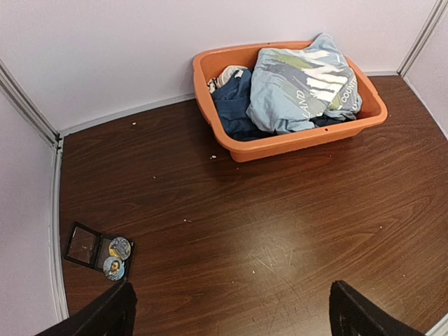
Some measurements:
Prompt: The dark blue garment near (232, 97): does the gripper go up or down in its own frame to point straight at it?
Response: It's up in the gripper's frame.

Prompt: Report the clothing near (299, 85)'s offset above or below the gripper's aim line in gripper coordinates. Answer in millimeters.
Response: You'd move 72 mm up.

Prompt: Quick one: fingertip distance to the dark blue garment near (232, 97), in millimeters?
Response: Distance is 409 mm.

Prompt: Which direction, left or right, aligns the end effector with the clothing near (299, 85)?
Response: Right.

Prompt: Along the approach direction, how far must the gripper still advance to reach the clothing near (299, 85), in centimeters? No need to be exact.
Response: 38 cm more.

